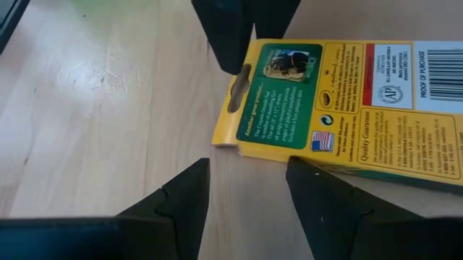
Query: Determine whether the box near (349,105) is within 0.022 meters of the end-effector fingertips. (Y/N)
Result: N.
